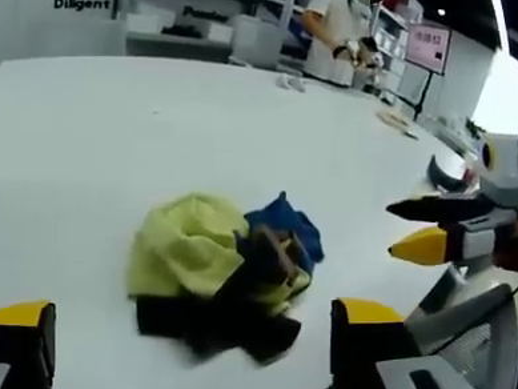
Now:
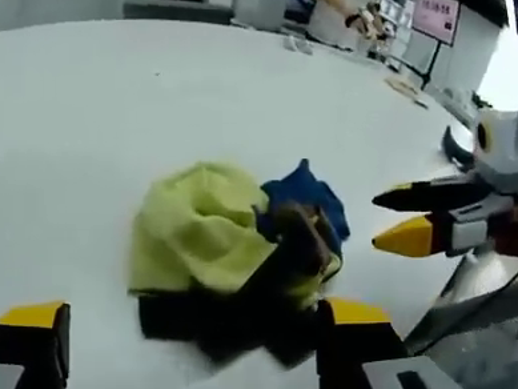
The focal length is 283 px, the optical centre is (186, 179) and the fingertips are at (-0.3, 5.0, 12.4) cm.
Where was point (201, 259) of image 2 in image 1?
[186, 269]
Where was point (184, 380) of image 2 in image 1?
[172, 371]
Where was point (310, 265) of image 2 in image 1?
[275, 276]
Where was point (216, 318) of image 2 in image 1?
[200, 320]
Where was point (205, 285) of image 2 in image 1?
[190, 291]
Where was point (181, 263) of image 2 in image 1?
[172, 273]
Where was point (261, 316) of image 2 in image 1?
[237, 319]
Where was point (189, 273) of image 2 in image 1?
[178, 281]
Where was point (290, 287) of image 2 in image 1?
[258, 294]
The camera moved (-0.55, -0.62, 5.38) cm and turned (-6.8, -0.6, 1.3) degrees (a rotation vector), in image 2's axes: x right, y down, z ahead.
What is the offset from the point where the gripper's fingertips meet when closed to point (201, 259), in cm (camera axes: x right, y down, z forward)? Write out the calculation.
Match in image 1: (186, 269)
Lens distortion: too large to triangulate
Depth by eye: about 19.9 cm
Right of the camera = (x - centre x) * depth / focal length = (201 - 186) * 19.9 / 283 = 1.1 cm
Down from the camera = (y - centre y) * depth / focal length = (259 - 179) * 19.9 / 283 = 5.6 cm
Offset = (right, down, depth) - fingertips = (1.1, 5.6, 19.9) - (-0.3, 5.0, 12.4) = (1.4, 0.6, 7.5) cm
If I closed now, would that point be between the fingertips? no
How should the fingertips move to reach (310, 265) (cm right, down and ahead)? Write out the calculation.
Match in image 1: (275, 276)
Lens distortion: too large to triangulate
Depth by eye: about 17.2 cm
Right of the camera: about 8.4 cm
Down from the camera: about 5.8 cm
Offset = (right, down, depth) - fingertips = (8.4, 5.8, 17.2) - (-0.3, 5.0, 12.4) = (8.7, 0.8, 4.8) cm
If I closed now, would that point be between the fingertips? no
